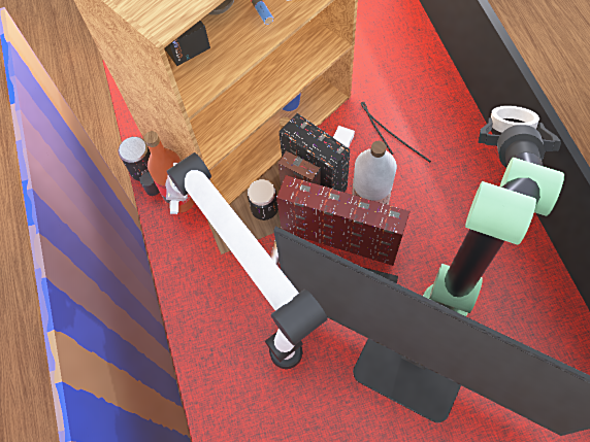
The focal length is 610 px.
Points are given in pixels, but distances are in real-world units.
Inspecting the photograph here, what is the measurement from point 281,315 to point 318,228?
22.59 inches

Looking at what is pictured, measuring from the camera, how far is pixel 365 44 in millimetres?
1734

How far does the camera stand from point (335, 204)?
4.342 feet

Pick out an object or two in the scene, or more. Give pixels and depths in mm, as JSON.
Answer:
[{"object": "box", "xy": [317, 150], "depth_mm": 1372}, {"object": "bottle", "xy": [374, 173], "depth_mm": 1278}, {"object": "can", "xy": [134, 156], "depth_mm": 1490}]

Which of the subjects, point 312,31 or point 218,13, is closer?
point 218,13

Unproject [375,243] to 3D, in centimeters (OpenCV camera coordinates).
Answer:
(18.0, 5.1, 137.9)

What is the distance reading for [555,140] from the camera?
120.0cm

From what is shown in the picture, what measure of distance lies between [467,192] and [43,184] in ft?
3.32

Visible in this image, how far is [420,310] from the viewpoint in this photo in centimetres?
100.4

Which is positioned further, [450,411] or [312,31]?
[312,31]

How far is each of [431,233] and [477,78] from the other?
0.43m

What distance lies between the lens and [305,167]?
54.48 inches

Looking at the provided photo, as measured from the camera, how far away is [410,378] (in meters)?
1.35

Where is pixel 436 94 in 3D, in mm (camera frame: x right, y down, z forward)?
(379, -340, 1656)

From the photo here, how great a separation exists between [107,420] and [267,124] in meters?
0.83

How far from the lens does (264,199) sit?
1.44 m

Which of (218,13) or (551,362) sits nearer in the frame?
(551,362)

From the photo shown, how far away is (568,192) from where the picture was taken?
133.2 centimetres
